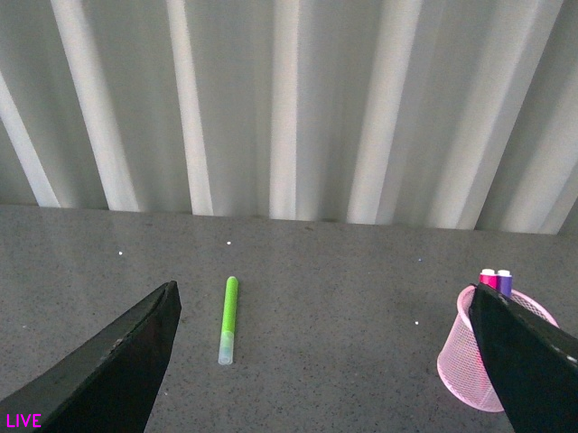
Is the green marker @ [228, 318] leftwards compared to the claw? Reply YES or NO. YES
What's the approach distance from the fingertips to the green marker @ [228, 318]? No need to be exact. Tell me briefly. That'd be 25 cm.
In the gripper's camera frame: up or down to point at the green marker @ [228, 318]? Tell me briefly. Shift down.
